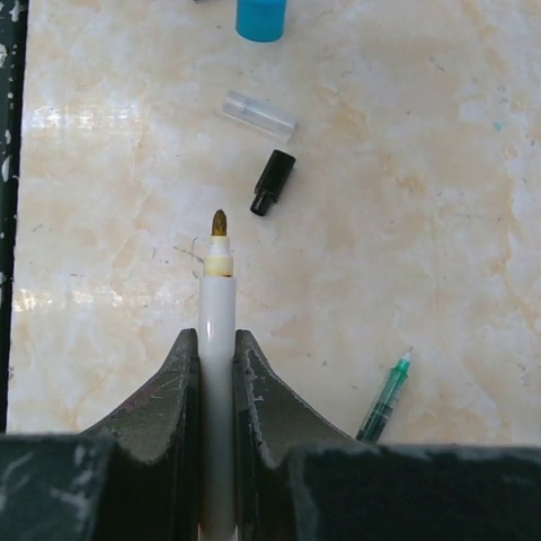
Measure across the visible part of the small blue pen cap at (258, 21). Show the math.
Real size ≈ 2.6 cm
Endpoints: (236, 21), (284, 21)
Size in the image = 284 − 236 = 48 px
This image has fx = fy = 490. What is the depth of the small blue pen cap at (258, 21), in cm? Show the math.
Depth = focal length × real size / size in the image = 490 × 2.6 / 48 = 26.5 cm
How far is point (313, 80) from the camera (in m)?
0.268
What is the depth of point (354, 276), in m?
0.249
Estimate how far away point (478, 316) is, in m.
0.246
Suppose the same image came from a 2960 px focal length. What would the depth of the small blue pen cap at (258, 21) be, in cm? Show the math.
Depth = focal length × real size / size in the image = 2960 × 2.6 / 48 = 160.3 cm
